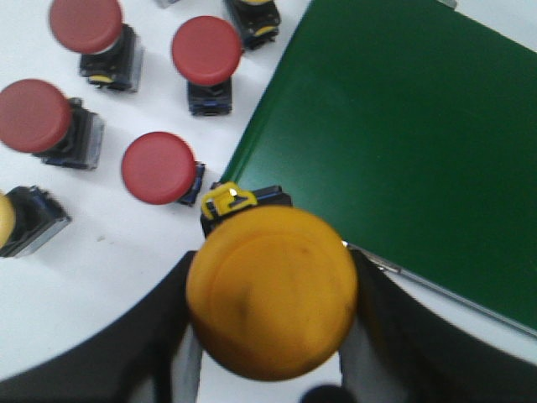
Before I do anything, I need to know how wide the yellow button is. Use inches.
My estimate is 1.6 inches.
